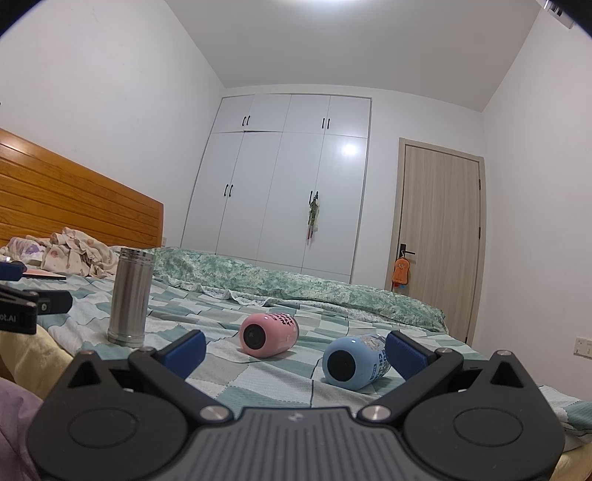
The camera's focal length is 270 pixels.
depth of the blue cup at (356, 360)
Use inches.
About 14.2 inches

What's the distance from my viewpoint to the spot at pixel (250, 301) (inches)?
About 45.5 inches

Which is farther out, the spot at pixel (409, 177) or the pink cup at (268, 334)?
The spot at pixel (409, 177)

